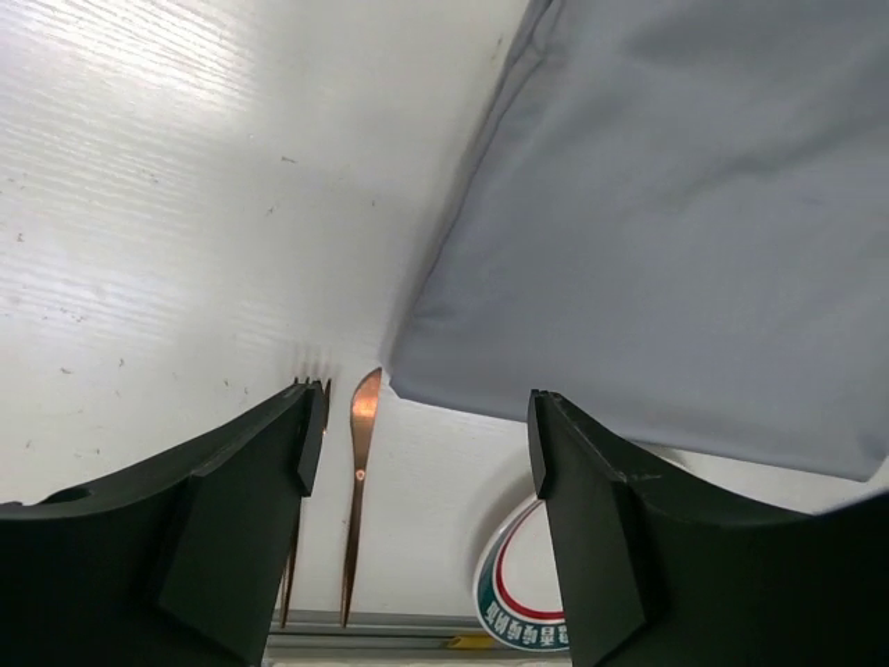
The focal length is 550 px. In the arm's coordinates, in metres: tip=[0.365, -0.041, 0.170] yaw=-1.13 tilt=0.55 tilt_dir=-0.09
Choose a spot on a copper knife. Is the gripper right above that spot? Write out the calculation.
Copper knife: at (366, 396)
Where the gripper would land: (348, 255)
Gap right in the image ≈ 0.005 m
Gap up in the image ≈ -0.088 m
Image right, in the arm's axes = (cos(yaw), sin(yaw)) = (cos(-1.13), sin(-1.13)) = (0.427, -0.904)
Image up, in the arm's axes = (-sin(yaw), cos(yaw)) = (0.904, 0.427)
Move = gap right · image right + gap up · image up = 0.005 · (0.427, -0.904) + (-0.088) · (0.904, 0.427) = (-0.077, -0.042) m
New position = tip + move = (0.365, -0.041) + (-0.077, -0.042) = (0.288, -0.083) m
Length of the move = √((-0.077)² + (-0.042)²) = 0.088 m
Lined up (within 0.02 m)? 0.088 ≥ 0.02, so no
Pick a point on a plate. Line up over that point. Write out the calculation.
Plate: at (517, 596)
Where the gripper would land: (348, 255)
Gap right in the image ≈ 0.116 m
Gap up in the image ≈ -0.293 m
Image right, in the arm's axes = (cos(yaw), sin(yaw)) = (cos(-1.13), sin(-1.13)) = (0.427, -0.904)
Image up, in the arm's axes = (-sin(yaw), cos(yaw)) = (0.904, 0.427)
Move = gap right · image right + gap up · image up = 0.116 · (0.427, -0.904) + (-0.293) · (0.904, 0.427) = (-0.215, -0.230) m
New position = tip + move = (0.365, -0.041) + (-0.215, -0.230) = (0.150, -0.271) m
Length of the move = √((-0.215)² + (-0.230)²) = 0.315 m
Lined up before moving (within 0.02 m)? 0.315 ≥ 0.02, so no
